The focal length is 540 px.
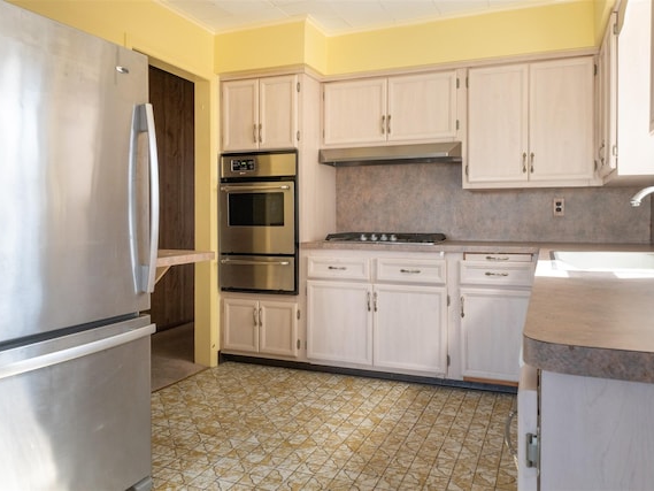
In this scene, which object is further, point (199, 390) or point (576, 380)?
point (199, 390)

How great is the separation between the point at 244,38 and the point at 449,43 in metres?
1.44

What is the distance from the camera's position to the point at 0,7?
1498 millimetres

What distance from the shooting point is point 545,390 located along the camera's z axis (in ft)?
2.53

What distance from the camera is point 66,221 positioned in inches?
67.2

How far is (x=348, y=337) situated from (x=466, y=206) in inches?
51.0

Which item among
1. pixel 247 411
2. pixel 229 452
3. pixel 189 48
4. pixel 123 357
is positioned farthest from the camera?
pixel 189 48

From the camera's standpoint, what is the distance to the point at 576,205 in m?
3.72

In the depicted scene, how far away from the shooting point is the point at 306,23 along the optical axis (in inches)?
146

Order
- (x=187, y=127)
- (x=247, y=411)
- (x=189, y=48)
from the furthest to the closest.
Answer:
1. (x=187, y=127)
2. (x=189, y=48)
3. (x=247, y=411)

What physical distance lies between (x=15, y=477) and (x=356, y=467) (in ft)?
4.31

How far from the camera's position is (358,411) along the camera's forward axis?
9.94 ft

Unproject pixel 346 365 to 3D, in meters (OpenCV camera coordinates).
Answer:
(0.13, 0.82, 3.73)

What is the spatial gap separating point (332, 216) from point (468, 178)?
1.16 meters

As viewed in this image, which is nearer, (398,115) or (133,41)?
(133,41)

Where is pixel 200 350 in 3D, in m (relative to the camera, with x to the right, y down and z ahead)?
(-0.94, 0.78, 4.02)

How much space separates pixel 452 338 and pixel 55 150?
2.58 m

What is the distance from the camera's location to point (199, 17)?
3.67m

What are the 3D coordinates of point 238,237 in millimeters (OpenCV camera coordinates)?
(-648, -59, 3951)

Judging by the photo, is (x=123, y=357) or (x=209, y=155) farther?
(x=209, y=155)

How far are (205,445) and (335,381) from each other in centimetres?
124

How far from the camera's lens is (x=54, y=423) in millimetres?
1709

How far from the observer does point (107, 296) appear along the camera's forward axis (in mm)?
1880
